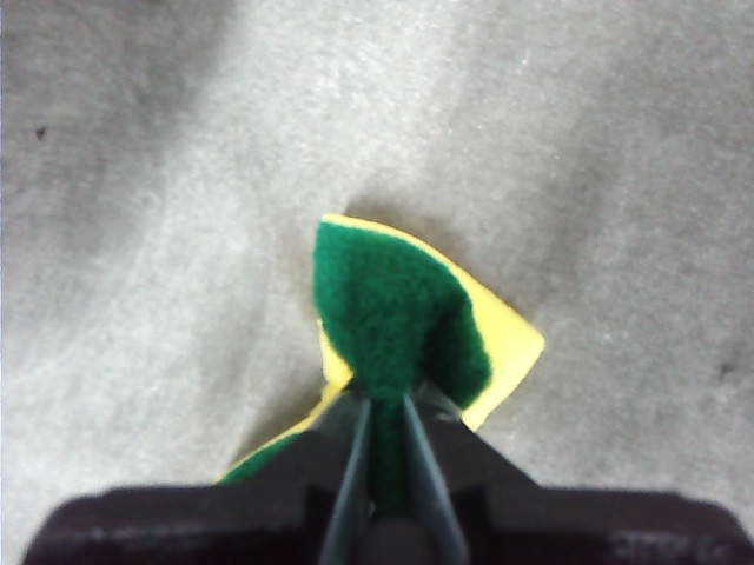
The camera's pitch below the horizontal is 86°.
